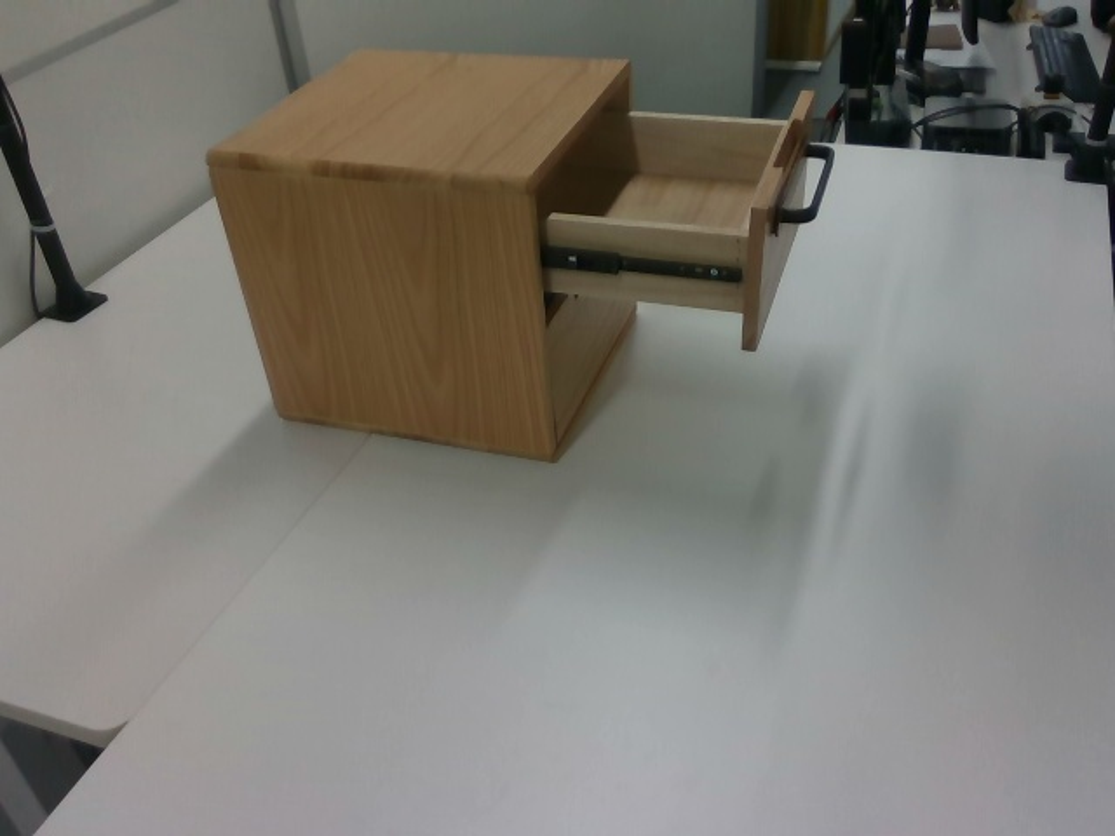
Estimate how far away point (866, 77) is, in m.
1.00
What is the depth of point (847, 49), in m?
0.99
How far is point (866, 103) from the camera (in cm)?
104.0
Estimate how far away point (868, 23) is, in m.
0.98
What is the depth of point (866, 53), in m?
0.99
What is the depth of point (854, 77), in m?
1.01
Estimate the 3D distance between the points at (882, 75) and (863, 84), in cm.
12.4
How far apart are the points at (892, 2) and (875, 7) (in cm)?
5.8
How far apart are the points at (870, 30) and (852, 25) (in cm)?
1.7
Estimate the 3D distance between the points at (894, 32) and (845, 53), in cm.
10.2
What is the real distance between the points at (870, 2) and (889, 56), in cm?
11.5
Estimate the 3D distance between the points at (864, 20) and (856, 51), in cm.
3.0
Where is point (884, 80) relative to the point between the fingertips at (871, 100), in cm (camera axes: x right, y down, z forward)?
2.0, -2.8, 2.6
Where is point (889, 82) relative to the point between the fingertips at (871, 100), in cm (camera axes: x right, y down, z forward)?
2.6, -2.6, 2.5
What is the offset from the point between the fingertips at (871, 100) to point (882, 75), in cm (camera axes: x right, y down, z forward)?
1.8, -3.3, 2.4
